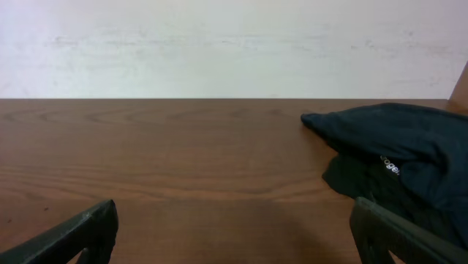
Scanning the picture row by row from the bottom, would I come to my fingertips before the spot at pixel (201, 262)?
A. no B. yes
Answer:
A.
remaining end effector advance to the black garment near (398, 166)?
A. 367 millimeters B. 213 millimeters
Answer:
B.
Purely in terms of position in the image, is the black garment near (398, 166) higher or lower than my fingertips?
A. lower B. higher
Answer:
B.
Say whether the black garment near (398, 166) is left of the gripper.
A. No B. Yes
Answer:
A.
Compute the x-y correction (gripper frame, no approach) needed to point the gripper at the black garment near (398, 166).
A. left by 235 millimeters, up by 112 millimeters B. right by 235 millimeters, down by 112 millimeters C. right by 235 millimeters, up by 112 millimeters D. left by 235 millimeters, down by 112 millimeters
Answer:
B.
